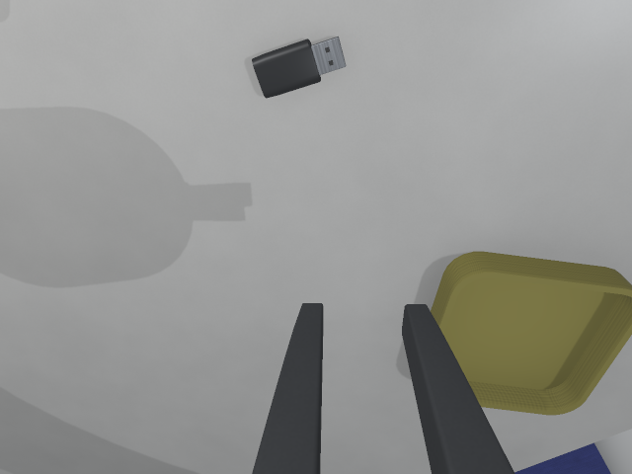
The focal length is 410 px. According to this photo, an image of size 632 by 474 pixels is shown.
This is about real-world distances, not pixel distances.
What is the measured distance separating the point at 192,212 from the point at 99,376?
16.2 cm

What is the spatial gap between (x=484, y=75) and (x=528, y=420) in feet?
0.80

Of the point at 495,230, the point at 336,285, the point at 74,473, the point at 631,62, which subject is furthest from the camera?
the point at 74,473

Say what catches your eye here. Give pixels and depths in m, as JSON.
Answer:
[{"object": "plug", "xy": [297, 65], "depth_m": 0.174}, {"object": "tray", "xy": [532, 328], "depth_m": 0.247}]

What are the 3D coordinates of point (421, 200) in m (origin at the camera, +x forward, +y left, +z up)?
(0.212, -0.054, 0.019)

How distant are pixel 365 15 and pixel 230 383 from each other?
244mm

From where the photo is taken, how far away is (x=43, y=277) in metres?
0.25

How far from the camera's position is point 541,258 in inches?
8.88

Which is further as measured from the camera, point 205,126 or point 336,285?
point 336,285

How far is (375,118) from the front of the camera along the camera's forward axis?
19.2 cm

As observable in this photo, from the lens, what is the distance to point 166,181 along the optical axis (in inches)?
8.44

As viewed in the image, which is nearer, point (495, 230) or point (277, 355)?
point (495, 230)

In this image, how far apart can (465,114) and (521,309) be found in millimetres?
123

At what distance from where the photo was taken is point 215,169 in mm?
209

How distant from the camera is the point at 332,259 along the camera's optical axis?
234 millimetres

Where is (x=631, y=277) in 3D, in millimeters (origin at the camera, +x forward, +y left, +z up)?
(229, -175, -23)

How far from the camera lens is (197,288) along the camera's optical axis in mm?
250

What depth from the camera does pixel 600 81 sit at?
0.585 feet
